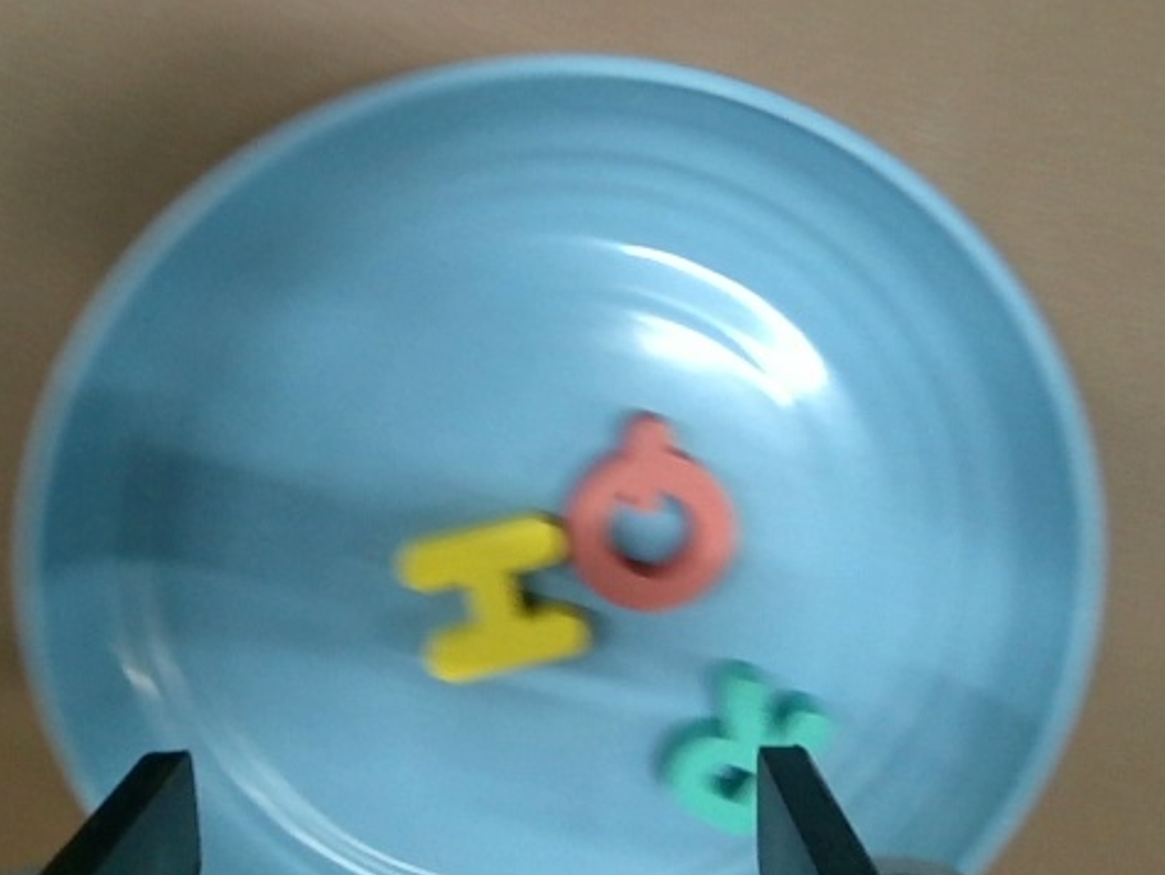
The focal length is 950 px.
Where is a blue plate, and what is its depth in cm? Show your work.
Position in the image: (392, 330)
Opposite edges: (20, 528), (1099, 528)
Size in pixels = 1099 - 20 = 1079 px
Physical size ≈ 19.3 cm
Depth = focal length * physical size / size in pixels = 950 * 19.3 / 1079 = 17.0 cm
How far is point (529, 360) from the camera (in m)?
0.185
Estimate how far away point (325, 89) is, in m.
0.176
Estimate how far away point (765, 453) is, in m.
0.190
